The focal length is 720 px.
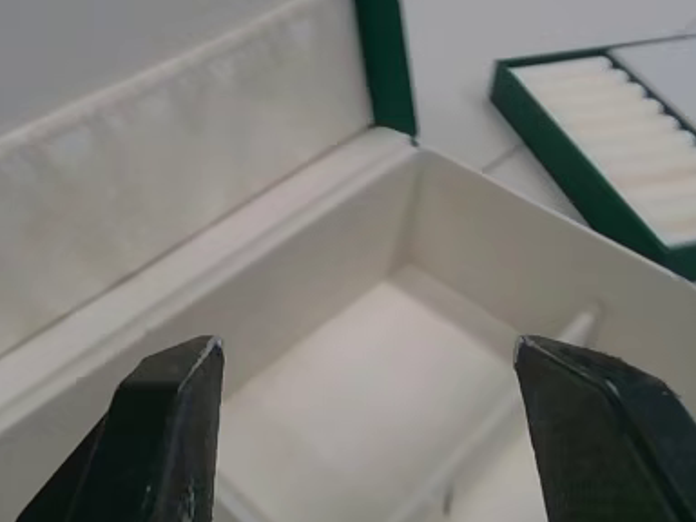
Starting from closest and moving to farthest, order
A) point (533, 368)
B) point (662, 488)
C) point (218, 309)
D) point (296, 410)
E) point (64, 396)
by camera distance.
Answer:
point (662, 488)
point (533, 368)
point (64, 396)
point (218, 309)
point (296, 410)

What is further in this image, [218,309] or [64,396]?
[218,309]

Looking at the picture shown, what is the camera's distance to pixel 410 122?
26.2 cm

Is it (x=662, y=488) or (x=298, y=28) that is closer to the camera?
(x=662, y=488)

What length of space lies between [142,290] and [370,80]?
0.111 m

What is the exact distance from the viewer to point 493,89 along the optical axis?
0.388 meters

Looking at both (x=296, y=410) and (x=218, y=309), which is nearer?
(x=218, y=309)

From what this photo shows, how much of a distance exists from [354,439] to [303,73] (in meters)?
0.122

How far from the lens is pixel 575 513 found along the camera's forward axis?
8.1cm

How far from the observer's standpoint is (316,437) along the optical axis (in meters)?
0.237

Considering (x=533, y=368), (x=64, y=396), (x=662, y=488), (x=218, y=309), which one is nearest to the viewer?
(x=662, y=488)

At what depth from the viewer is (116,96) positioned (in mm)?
189

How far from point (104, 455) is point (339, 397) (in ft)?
0.615

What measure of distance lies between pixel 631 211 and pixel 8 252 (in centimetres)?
24.0

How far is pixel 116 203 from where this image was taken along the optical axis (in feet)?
0.650

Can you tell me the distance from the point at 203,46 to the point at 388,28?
7.0cm

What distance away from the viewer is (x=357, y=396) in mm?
250

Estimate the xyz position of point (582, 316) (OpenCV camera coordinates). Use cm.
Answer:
(7.7, 1.8, 23.5)

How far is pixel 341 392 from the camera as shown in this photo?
250mm

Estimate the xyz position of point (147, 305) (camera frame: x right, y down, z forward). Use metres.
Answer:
(-0.058, 0.013, 0.203)

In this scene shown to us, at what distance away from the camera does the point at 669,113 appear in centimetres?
35.1

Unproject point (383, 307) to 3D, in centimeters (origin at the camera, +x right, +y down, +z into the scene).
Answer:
(1.4, 1.8, 27.9)

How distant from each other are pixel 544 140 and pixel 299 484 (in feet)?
0.700
